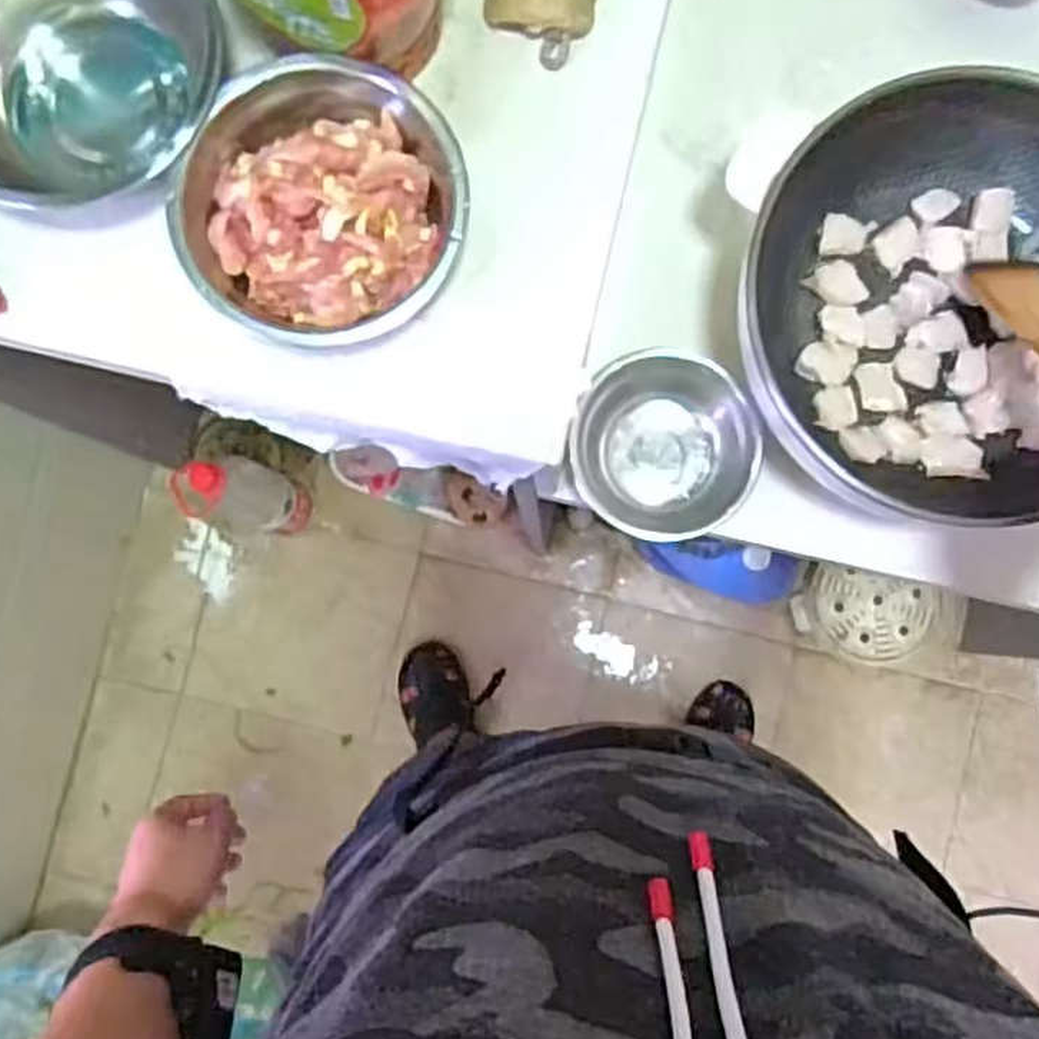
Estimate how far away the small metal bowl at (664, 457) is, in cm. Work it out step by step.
Edge pixels: (566, 448), (763, 448)
Actual span ≈ 13.8 cm
Span in the image = 763 - 566 = 197 px
Focal length ≈ 910 px
Distance from the camera = focal length * actual span / span in the image = 910 * 13.8 / 197 = 63.7 cm
